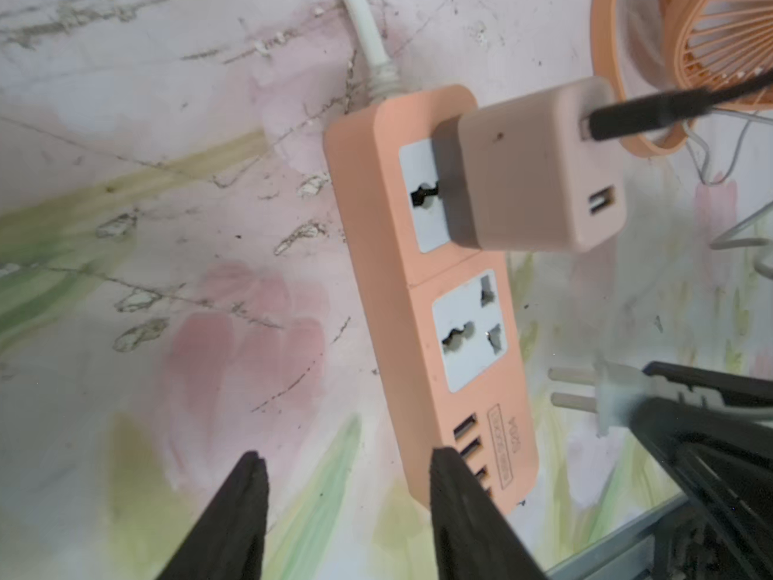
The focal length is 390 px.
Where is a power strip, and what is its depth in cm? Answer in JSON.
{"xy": [436, 295], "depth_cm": 13.5}
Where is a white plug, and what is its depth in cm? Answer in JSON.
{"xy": [623, 385], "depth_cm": 13.9}
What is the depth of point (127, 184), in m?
0.113
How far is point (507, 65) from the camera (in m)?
0.196
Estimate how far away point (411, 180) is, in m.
0.127
